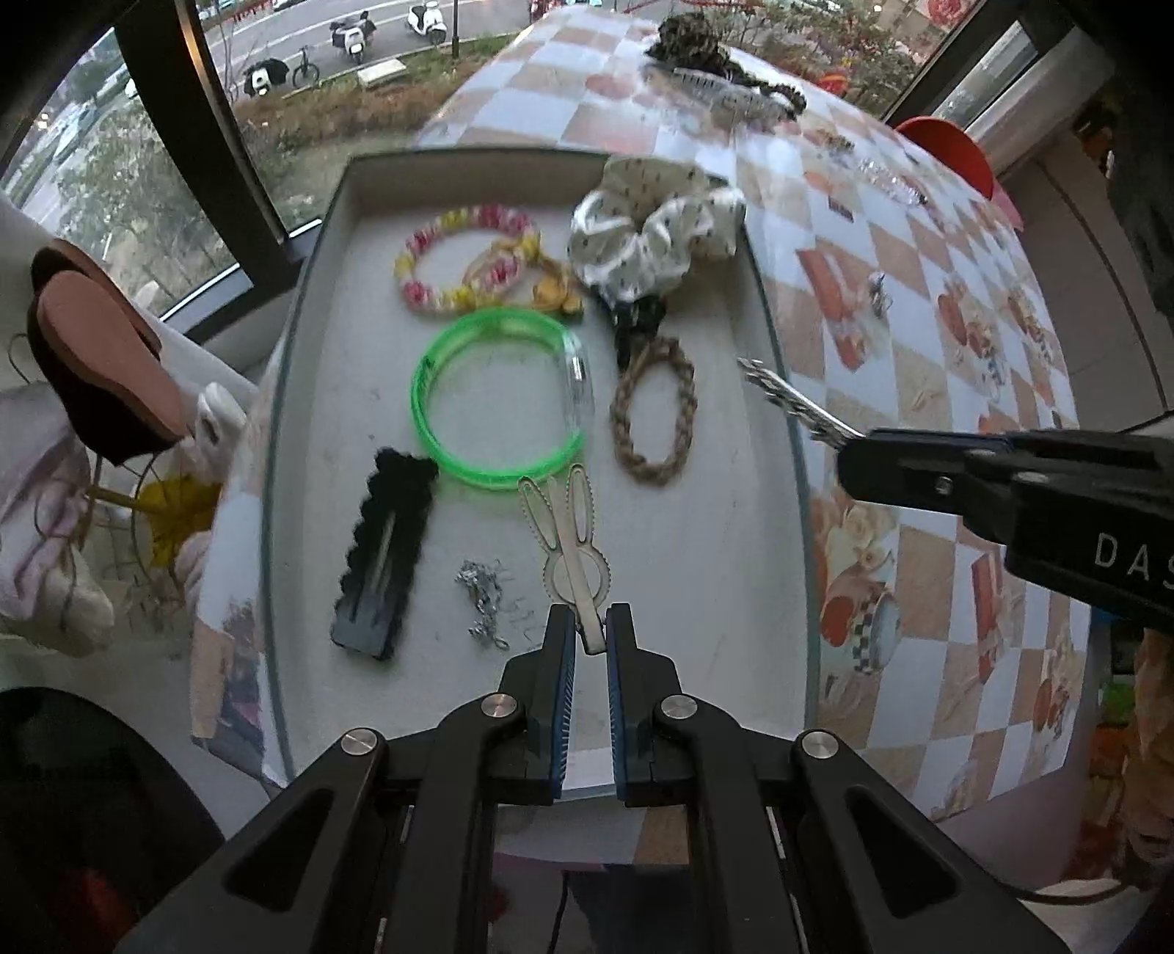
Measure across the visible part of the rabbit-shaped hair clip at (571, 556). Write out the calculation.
Actual size ≈ 5.3 cm
Edges: (551, 477), (597, 653)
Apparent size = sqrt((597 - 551)^2 + (653 - 477)^2) = 182 px
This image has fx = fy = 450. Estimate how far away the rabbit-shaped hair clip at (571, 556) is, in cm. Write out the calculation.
Distance = focal length * actual size / apparent size = 450 * 5.3 / 182 = 13.1 cm
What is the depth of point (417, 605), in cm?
16.6
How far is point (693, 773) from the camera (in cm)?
6.5
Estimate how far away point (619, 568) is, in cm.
18.4
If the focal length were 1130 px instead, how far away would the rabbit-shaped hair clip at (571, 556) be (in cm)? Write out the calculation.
Distance = focal length * actual size / apparent size = 1130 * 5.3 / 182 = 32.9 cm
